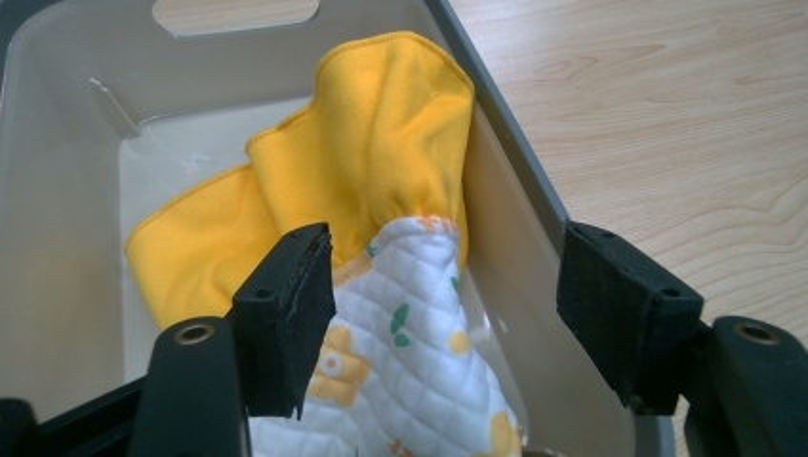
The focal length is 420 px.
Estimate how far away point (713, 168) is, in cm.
28.9
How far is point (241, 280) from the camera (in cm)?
17.2
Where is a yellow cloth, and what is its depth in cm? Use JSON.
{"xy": [355, 166], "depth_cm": 15.2}
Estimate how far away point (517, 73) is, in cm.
31.2
